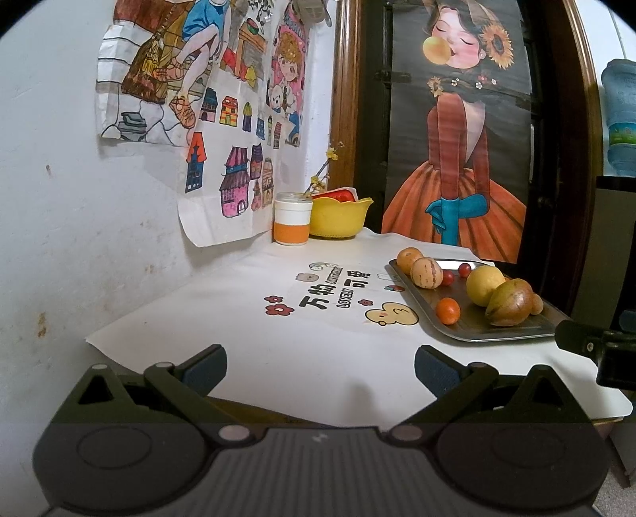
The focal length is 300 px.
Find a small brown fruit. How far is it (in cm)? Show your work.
Position in the image: (427, 275)
Opposite edges: (427, 257), (427, 288)
Size in pixels = 288 - 257 = 31 px
Actual size ≈ 4.6 cm
Depth = focal length × actual size / size in pixels = 300 × 4.6 / 31 = 44.5 cm
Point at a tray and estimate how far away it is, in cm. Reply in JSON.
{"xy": [528, 329], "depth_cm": 28.0}
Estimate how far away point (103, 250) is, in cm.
22.0
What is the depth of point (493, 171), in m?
0.95
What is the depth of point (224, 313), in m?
0.29
